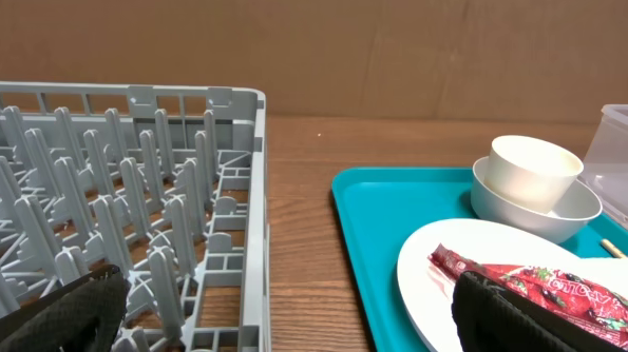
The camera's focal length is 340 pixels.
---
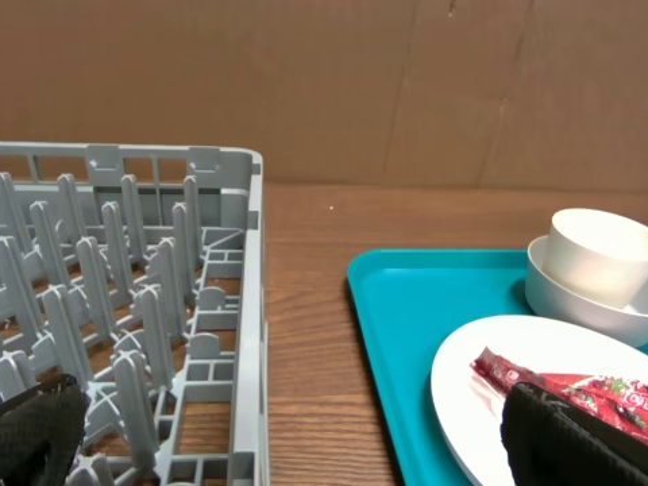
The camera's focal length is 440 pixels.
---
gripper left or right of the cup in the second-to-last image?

left

